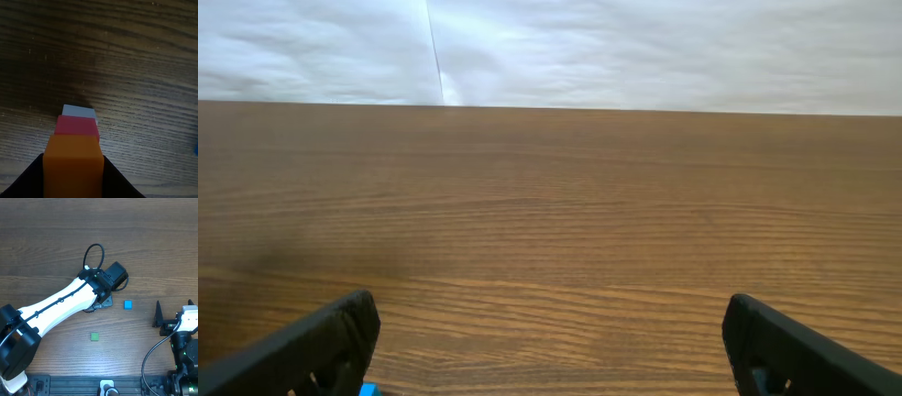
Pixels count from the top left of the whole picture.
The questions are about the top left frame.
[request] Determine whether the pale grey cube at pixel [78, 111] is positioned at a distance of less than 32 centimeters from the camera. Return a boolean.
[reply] True
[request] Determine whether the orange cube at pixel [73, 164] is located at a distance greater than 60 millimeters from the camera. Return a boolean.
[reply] True
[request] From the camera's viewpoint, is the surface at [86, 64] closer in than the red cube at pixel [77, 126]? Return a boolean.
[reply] False
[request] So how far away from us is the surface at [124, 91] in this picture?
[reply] I'd estimate 15.0 centimeters.
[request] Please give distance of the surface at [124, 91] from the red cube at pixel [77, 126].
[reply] 5.8 centimeters or so.
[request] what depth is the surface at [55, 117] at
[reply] The camera is 14.8 centimeters from the surface at [55, 117].
